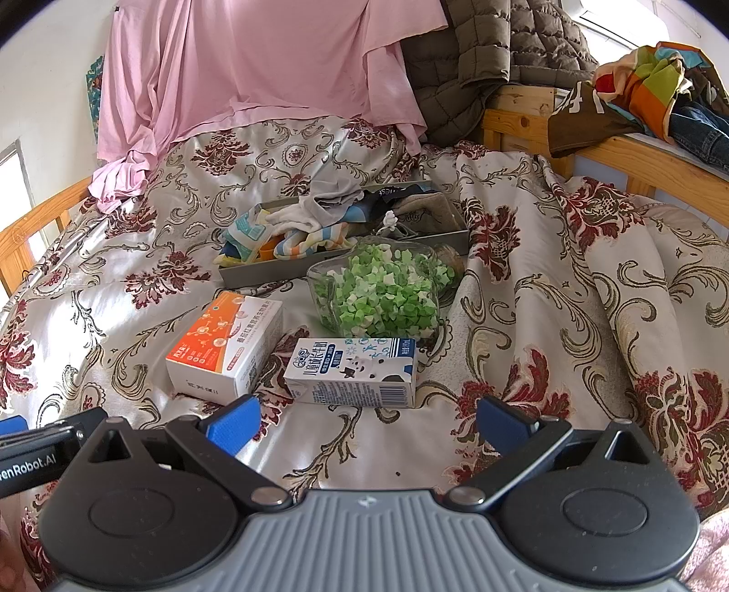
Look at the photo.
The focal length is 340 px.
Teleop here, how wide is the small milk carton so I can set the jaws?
0.062 meters
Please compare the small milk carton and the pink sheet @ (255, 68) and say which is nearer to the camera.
The small milk carton
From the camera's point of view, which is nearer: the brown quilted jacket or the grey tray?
The grey tray
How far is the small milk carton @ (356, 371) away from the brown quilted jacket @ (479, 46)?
0.759 meters
